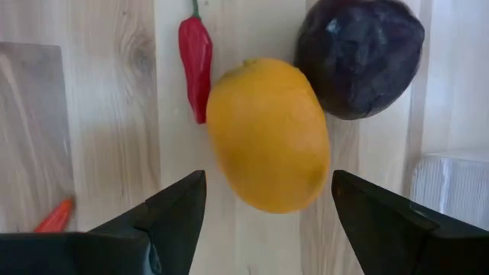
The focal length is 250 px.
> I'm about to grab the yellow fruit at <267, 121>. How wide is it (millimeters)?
52 mm.
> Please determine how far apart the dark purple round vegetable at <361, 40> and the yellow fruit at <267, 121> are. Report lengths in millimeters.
54 mm.
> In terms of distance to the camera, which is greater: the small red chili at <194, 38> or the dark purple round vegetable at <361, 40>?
The small red chili.
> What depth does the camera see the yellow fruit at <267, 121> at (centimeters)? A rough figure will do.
10 cm.
